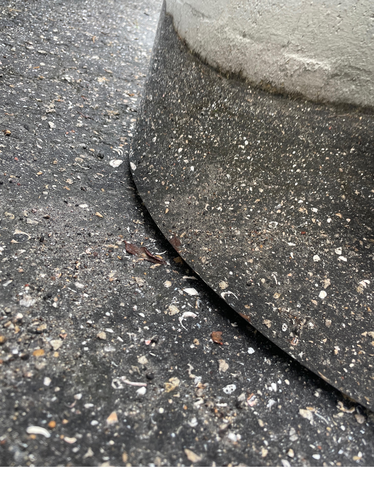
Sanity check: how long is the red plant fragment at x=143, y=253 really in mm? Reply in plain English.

Around 42 mm long.

